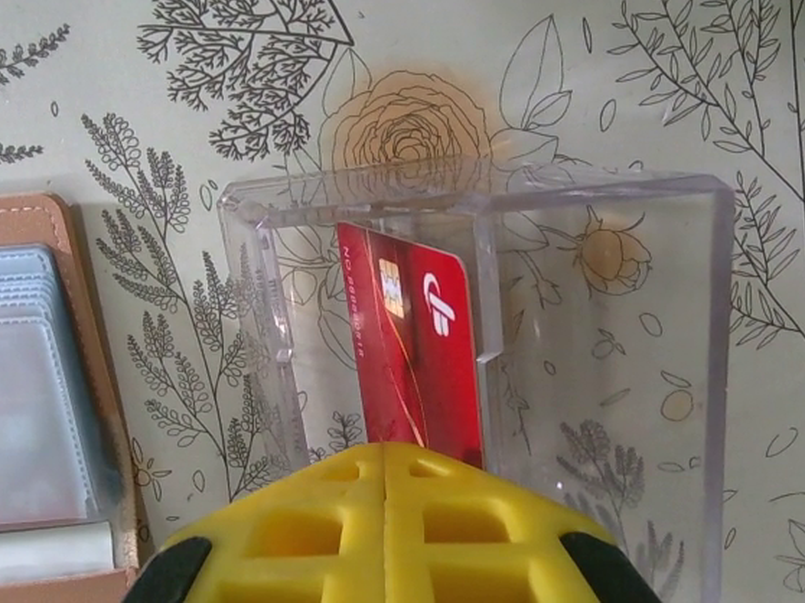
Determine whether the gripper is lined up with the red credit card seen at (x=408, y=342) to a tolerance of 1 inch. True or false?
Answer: True.
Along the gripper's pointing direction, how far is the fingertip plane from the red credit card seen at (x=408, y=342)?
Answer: 2 centimetres forward.
